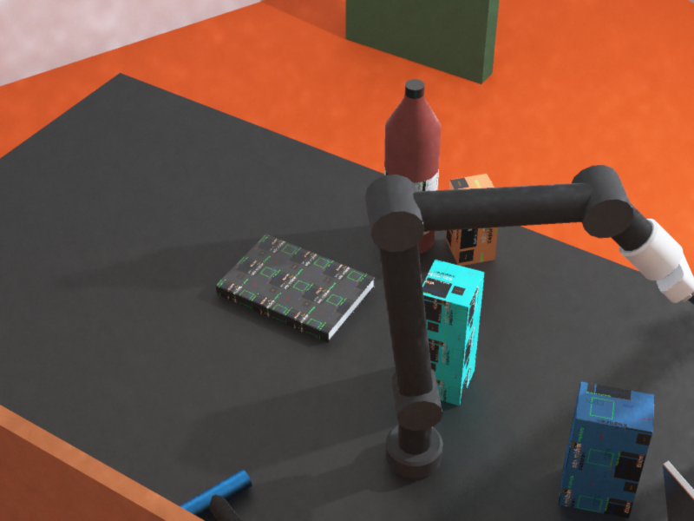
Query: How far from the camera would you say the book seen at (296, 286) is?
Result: 1.82 m.
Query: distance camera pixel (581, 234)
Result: 3.32 m.
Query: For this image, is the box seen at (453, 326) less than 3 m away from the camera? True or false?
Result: True.
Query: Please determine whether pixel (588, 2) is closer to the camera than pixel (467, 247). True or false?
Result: False.
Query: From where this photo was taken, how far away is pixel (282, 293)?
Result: 1.81 m.
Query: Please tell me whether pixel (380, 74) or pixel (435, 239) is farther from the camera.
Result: Pixel (380, 74).
